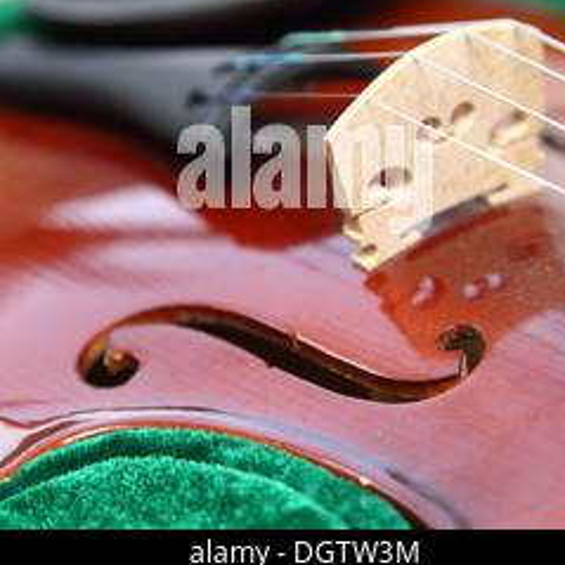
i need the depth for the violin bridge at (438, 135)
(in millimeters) 264mm, roughly.
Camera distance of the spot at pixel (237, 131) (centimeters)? I'd say 29.8cm.
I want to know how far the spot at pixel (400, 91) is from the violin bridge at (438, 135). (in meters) Straight line: 0.012m.
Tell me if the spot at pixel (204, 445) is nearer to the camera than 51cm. yes
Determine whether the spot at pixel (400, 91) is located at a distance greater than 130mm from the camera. yes
